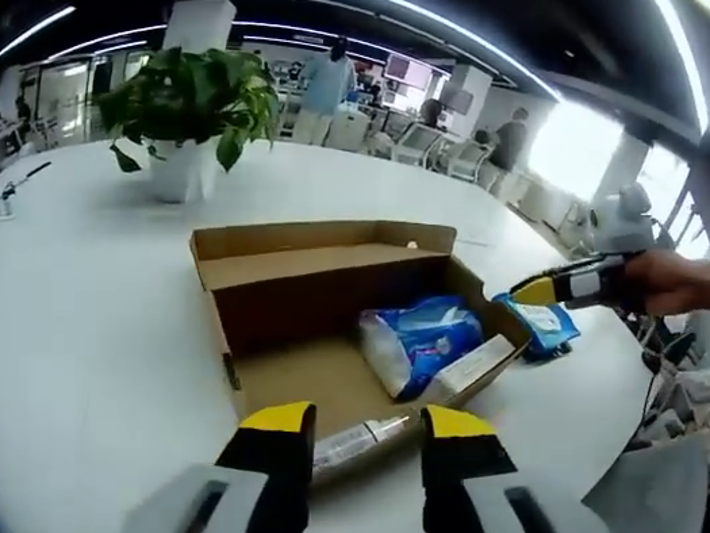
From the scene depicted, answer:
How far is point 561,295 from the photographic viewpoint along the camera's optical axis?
8.79 inches

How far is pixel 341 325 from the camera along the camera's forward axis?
32.5cm

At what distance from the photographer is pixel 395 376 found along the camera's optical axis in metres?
0.264

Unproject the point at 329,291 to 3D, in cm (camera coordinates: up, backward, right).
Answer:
(-2.5, -28.1, -2.5)

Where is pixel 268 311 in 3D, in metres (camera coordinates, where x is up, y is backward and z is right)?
(-0.041, -0.253, -0.080)

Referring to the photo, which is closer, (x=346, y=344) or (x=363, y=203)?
(x=346, y=344)

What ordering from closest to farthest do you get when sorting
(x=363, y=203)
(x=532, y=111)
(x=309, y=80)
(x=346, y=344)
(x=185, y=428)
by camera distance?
1. (x=185, y=428)
2. (x=346, y=344)
3. (x=363, y=203)
4. (x=309, y=80)
5. (x=532, y=111)

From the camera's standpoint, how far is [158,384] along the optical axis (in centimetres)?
20.3

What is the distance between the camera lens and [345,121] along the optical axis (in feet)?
8.902

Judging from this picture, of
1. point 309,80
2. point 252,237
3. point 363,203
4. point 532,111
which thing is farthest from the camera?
point 532,111

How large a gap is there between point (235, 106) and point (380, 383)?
47.8 cm

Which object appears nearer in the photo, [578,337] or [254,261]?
[254,261]

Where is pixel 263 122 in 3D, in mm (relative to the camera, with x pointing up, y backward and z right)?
(276, -478, -178)

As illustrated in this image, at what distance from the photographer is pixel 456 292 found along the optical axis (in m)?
0.346

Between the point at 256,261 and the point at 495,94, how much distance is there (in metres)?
6.092

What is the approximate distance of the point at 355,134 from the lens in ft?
9.222

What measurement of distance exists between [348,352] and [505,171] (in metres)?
3.210

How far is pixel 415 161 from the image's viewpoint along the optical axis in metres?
2.633

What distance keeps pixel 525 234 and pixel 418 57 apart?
564.7 cm

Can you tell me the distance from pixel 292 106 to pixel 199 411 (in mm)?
2889

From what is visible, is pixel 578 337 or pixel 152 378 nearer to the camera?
pixel 152 378

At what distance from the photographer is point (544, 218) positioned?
3.694 m

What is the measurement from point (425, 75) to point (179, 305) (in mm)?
3380
